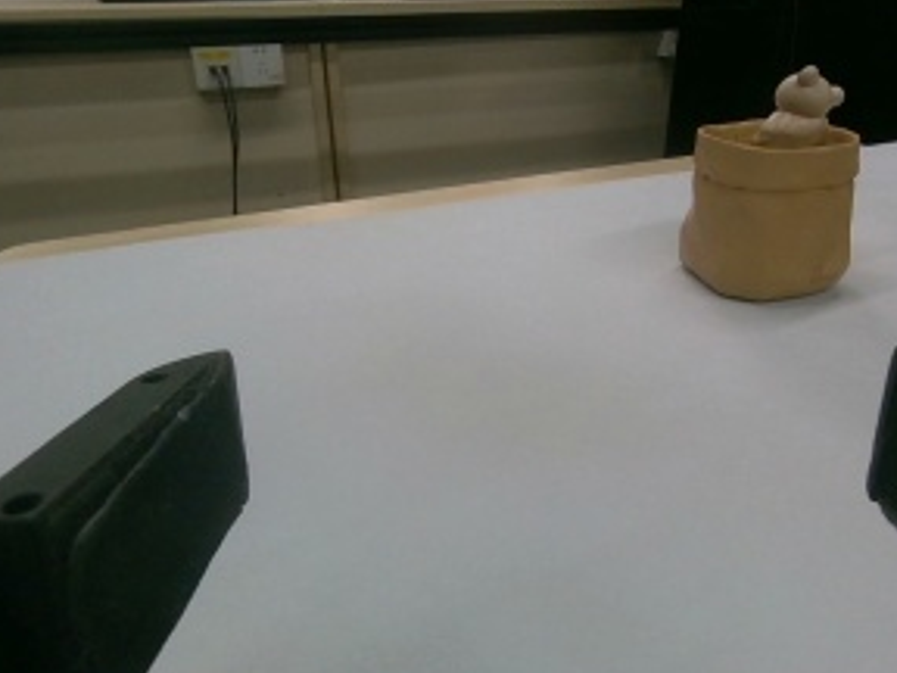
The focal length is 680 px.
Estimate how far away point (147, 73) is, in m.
1.29
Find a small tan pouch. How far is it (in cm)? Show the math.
Pixel: (767, 210)
Edge pixels: (695, 203), (850, 219)
Span in pixels = √((850 - 695)² + (219 - 203)²) = 156 px
Actual span ≈ 7.5 cm
Distance from the camera = focal length × actual span / span in pixels = 680 × 7.5 / 156 = 32.7 cm
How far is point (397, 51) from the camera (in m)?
1.48
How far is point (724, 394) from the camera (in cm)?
27.1
